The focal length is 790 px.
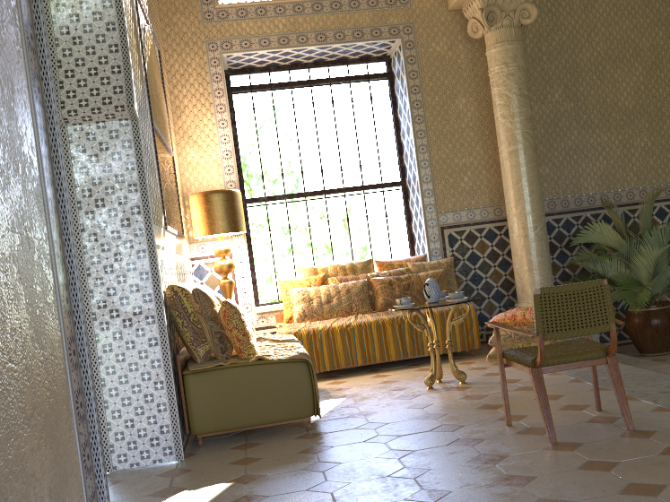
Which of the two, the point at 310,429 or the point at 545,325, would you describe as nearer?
the point at 545,325

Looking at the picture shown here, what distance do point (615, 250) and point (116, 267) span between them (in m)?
7.95

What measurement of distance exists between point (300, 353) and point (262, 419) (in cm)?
77

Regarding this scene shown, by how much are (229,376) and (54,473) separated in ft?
15.0

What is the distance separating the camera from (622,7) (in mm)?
13025

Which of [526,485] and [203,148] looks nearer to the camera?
[526,485]

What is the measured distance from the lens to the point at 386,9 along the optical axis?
495 inches

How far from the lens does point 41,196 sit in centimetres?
342

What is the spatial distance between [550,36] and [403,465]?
29.8 ft

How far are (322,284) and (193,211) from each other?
2196 millimetres

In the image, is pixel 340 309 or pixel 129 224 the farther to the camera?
pixel 340 309

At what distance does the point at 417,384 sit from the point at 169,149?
4.42 meters

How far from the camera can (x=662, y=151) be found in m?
13.0

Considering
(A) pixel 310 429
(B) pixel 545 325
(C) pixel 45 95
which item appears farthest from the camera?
(A) pixel 310 429

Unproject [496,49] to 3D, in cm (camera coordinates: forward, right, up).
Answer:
(1189, 242, 302)

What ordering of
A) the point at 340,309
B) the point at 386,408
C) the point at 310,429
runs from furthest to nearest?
the point at 340,309 → the point at 386,408 → the point at 310,429

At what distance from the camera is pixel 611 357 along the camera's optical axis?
6312 mm

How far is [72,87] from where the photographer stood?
7065 mm

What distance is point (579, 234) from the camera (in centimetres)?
1168

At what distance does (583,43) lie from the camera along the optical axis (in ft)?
42.5

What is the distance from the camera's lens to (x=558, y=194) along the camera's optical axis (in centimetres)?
1282

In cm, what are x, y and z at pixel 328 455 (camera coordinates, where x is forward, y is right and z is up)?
(662, -5, -172)

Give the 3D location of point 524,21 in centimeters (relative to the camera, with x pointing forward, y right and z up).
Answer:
(1188, 284, 345)
